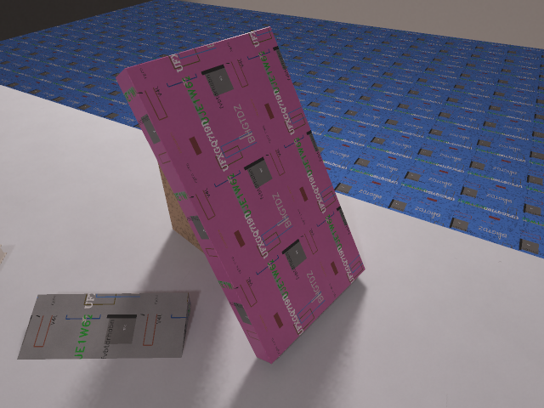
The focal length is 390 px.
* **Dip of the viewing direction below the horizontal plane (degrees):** 39°
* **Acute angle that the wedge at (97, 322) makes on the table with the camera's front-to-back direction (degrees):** 90°
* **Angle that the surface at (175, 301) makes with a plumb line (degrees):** 71°
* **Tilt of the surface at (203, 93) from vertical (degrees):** 32°
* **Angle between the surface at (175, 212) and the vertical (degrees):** 0°
